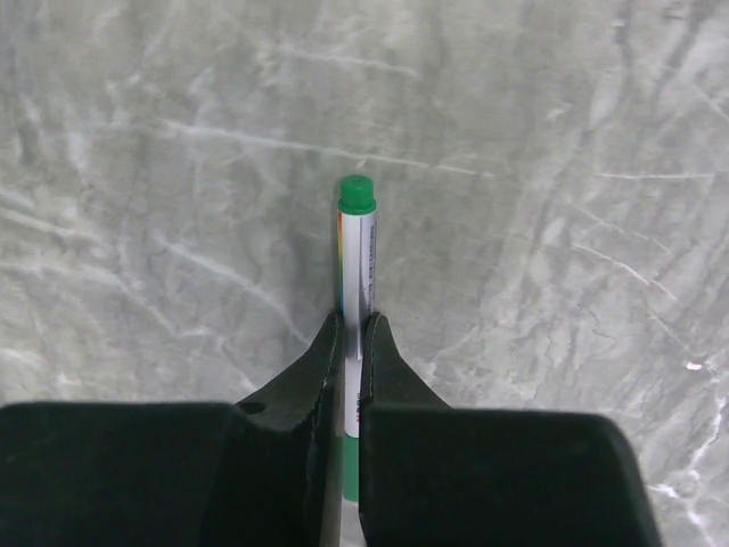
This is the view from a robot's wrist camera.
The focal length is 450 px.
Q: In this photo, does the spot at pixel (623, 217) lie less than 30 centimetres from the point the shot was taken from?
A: Yes
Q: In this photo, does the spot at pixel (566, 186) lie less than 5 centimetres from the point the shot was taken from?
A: No
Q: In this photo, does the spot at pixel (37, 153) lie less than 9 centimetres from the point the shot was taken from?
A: No
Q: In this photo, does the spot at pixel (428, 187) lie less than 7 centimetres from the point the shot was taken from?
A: No
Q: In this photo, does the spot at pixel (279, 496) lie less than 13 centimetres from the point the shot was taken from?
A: Yes
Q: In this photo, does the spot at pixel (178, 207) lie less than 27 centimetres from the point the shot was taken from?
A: Yes
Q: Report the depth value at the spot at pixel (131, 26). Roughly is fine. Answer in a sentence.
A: Seen from the camera, the spot at pixel (131, 26) lies at a depth of 10 centimetres.
